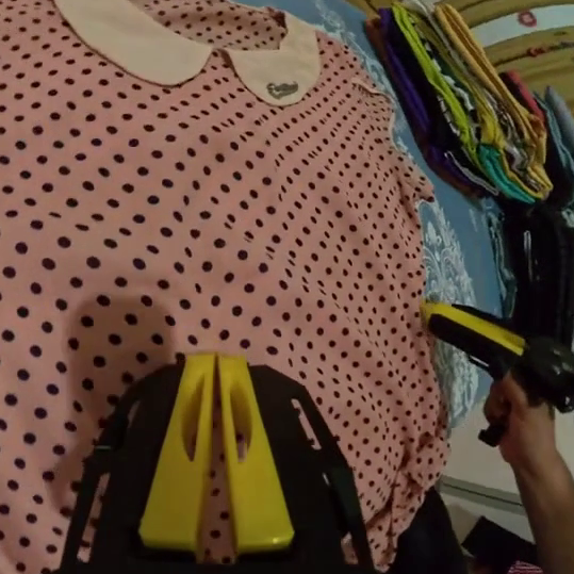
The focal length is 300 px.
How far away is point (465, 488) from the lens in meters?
1.509

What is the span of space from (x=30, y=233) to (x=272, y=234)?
0.194 metres

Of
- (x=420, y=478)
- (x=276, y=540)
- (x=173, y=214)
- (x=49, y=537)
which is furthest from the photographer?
(x=420, y=478)

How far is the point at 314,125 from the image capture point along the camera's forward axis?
1.177 feet

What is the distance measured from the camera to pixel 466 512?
4.776ft

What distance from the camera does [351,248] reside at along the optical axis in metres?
0.342

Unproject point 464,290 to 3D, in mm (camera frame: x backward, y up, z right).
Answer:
(-629, 14, 401)

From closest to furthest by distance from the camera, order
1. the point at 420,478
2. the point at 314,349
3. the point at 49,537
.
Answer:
the point at 49,537
the point at 314,349
the point at 420,478

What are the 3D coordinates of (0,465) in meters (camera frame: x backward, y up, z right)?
(-0.097, -0.096, -0.167)

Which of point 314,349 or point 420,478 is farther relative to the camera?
point 420,478

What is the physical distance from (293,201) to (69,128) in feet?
0.682

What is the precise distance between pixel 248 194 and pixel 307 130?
14.8 cm

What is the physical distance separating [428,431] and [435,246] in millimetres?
322

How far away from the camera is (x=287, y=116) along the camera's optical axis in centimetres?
33.3

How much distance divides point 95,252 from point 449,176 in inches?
28.12

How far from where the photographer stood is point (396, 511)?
30.5cm

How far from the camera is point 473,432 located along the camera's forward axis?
1.511 m

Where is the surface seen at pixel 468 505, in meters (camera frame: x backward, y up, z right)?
(-1.467, -1.306, 1.324)

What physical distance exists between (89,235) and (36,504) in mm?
180

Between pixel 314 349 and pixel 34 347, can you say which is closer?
pixel 34 347

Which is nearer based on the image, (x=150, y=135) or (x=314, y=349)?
(x=150, y=135)

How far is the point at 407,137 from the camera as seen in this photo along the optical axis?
57.0cm

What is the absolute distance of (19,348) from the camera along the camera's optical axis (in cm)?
12.6
